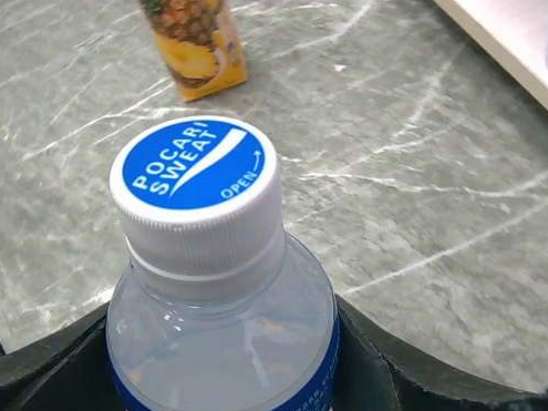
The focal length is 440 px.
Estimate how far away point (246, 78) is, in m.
0.443
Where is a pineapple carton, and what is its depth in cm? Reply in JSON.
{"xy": [198, 39], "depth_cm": 38.1}
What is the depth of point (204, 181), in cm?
7.4
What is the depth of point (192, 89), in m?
0.435
